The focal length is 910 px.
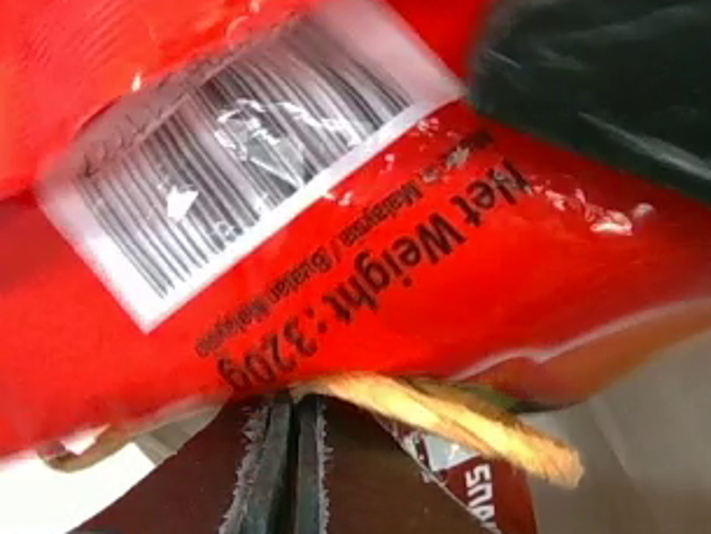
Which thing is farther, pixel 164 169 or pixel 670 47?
pixel 164 169

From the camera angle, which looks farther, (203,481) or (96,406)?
(96,406)

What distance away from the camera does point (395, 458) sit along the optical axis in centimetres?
9.6

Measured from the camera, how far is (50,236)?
11.6cm

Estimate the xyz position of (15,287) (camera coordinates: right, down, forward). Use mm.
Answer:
(-45, 3, 120)

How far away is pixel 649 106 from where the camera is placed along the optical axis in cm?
8.9

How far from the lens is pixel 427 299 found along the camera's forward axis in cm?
10.0

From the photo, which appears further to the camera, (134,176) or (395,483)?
(134,176)

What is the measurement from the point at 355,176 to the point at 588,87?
0.088 feet

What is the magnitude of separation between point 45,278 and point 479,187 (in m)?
0.06

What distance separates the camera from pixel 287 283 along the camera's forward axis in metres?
0.10

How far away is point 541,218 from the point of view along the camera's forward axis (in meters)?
0.10

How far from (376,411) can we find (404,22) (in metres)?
0.04

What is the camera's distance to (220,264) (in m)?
0.11

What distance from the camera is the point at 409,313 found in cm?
10.1

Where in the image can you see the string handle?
[439,418]

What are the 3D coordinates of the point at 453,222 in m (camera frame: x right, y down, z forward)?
(0.011, -0.005, 0.099)

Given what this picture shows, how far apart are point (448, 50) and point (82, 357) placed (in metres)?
0.06
